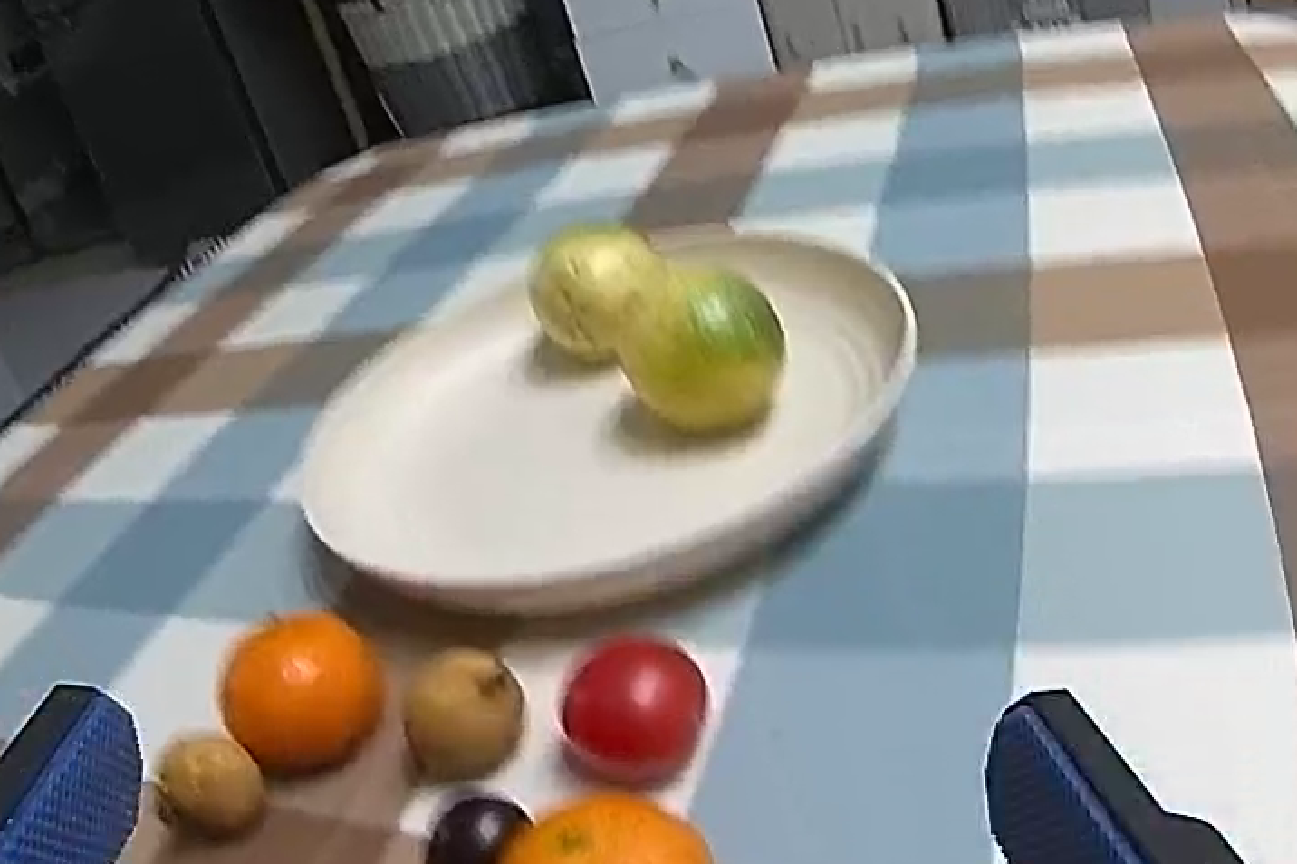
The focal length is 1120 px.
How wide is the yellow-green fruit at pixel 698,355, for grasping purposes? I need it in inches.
1.9 inches
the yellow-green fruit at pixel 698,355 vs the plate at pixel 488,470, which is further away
the plate
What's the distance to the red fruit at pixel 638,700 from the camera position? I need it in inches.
8.9 inches
